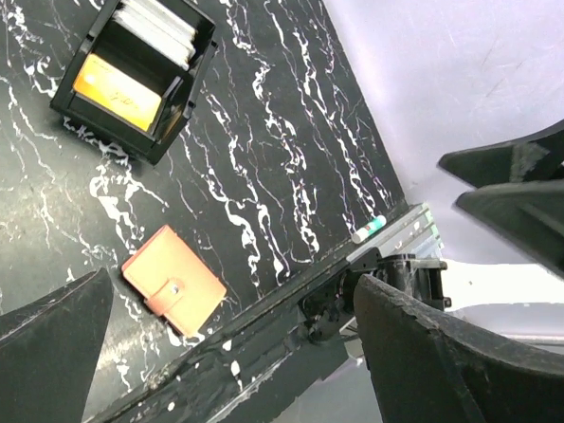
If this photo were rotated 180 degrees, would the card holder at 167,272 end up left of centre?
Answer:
No
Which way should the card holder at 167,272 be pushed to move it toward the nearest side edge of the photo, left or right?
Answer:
Left
